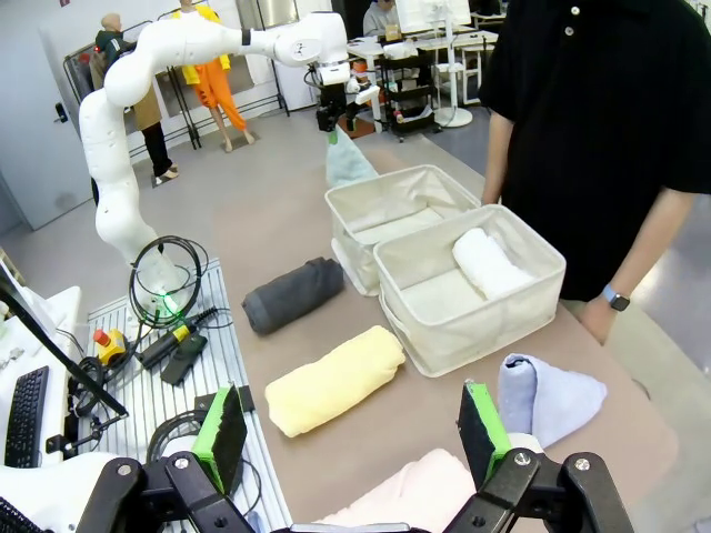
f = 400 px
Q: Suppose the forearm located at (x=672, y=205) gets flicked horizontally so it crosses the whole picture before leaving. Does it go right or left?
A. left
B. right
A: A.
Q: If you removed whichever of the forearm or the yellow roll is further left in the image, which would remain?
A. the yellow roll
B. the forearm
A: B.
